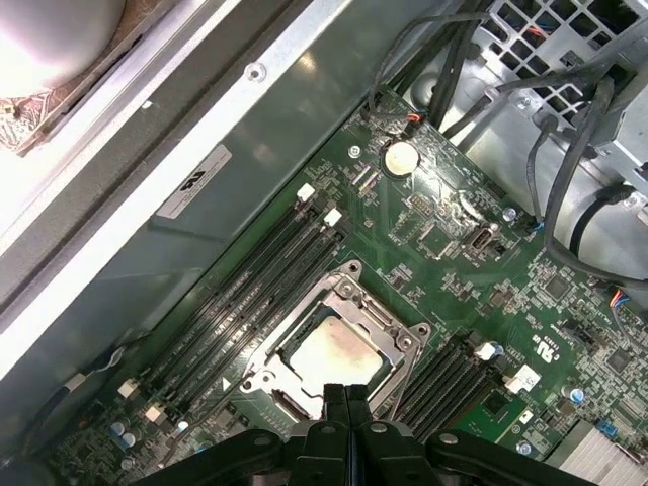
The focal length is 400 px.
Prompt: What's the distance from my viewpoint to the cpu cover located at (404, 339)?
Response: 0.230 m.

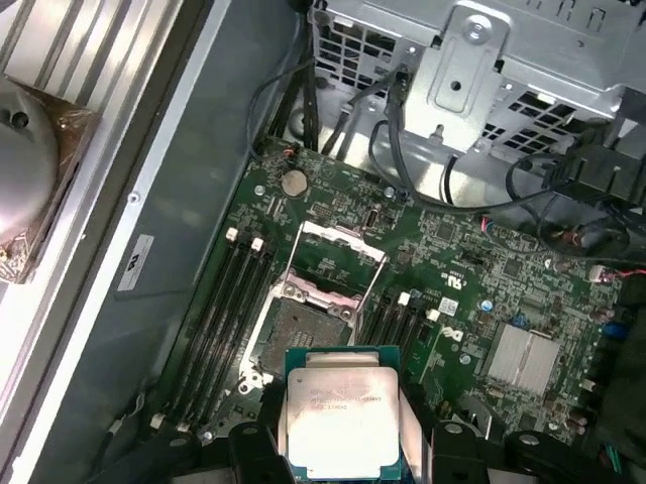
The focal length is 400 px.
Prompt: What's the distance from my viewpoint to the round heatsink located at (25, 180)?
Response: 0.304 m.

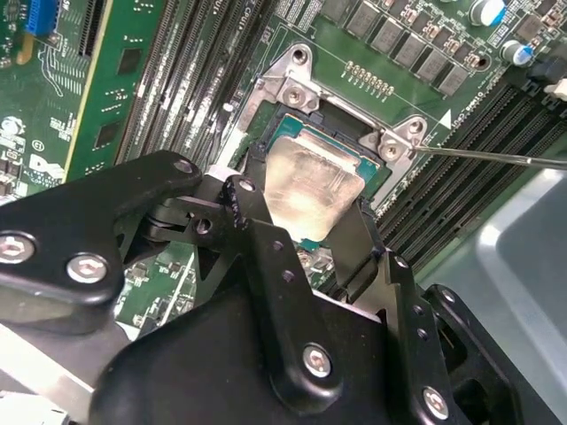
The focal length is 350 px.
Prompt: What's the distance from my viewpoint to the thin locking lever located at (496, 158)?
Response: 0.108 m.

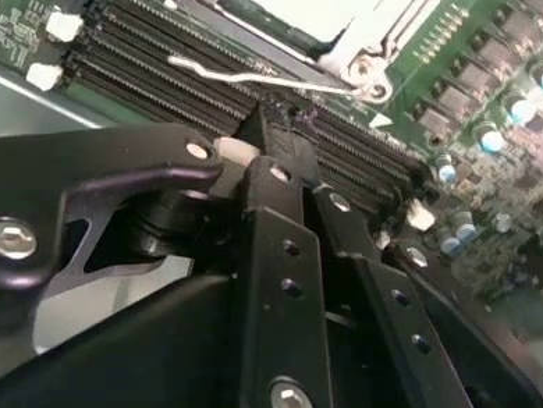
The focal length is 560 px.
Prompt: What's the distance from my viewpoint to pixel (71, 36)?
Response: 0.170 m.

